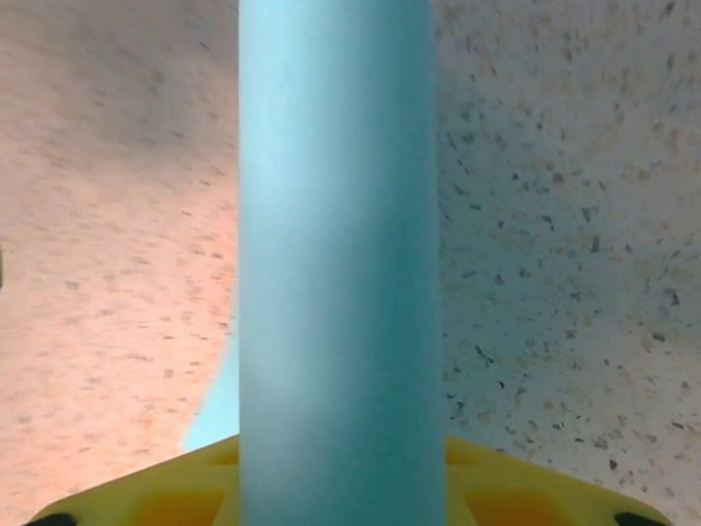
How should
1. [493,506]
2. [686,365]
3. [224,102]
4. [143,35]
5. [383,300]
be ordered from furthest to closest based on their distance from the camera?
[143,35], [224,102], [686,365], [493,506], [383,300]

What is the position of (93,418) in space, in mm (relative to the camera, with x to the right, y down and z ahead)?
(-115, 69, 248)

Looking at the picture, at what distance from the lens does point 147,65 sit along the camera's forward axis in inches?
9.37

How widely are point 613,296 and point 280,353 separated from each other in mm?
124

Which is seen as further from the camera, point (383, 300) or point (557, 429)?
point (557, 429)

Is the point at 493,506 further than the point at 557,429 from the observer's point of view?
No

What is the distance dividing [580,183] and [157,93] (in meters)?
0.174

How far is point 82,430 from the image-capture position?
0.251m

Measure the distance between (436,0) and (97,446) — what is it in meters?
0.227

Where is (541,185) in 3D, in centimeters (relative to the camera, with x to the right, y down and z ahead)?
(5.4, -2.2, 15.8)

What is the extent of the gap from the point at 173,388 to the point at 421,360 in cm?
19.3

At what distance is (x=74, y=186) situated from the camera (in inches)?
10.22

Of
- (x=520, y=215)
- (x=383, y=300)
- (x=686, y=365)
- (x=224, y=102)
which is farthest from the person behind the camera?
(x=224, y=102)

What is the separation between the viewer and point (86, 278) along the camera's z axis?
25.3 centimetres

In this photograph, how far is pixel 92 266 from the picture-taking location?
0.252m

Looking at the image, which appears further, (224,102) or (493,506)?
(224,102)

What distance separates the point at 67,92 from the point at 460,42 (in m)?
0.197

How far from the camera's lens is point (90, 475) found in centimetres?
24.7

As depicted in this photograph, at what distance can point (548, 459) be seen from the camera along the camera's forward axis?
156 millimetres

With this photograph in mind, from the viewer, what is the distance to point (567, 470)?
15.3 cm

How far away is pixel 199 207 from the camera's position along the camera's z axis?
0.221 meters

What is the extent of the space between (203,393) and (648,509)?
17.7cm

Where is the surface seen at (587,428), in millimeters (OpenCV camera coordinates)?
(63, 44, 151)
